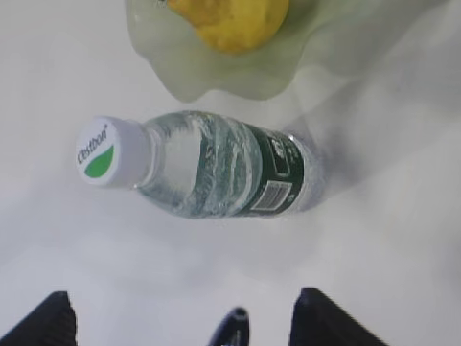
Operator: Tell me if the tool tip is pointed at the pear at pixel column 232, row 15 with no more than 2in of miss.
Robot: no
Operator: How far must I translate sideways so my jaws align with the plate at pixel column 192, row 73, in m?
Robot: right 0.014m
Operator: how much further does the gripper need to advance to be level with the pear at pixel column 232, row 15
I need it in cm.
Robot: 23.1cm
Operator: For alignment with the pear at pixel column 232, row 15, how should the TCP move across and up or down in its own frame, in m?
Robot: right 0.039m, up 0.057m
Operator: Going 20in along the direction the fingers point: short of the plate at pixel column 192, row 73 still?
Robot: no
